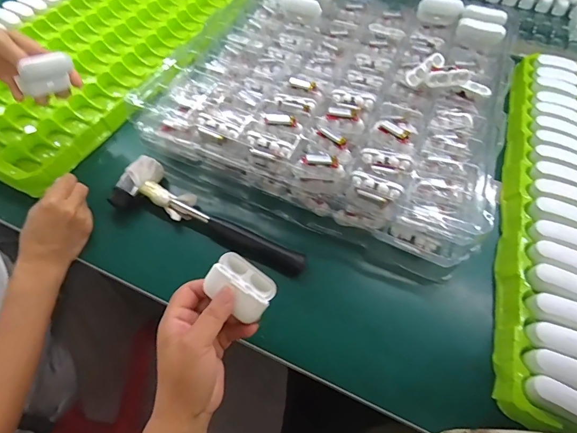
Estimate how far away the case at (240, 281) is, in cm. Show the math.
Edges: (211, 266), (267, 308)
Real size across the line of sight ≈ 7.0 cm
Apparent size = √((267 − 211)² + (308 − 266)²) = 70 px
Focal length ≈ 370 px
Distance from the camera = focal length × real size ÷ apparent size = 370 × 7.0 ÷ 70 = 37.0 cm
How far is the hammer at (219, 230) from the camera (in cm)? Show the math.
Edges: (115, 183), (305, 260)
Real size across the line of sight ≈ 26.6 cm
Apparent size = √((305 − 115)² + (260 − 183)²) = 205 px
Distance from the camera = focal length × real size ÷ apparent size = 370 × 26.6 ÷ 205 = 48.0 cm
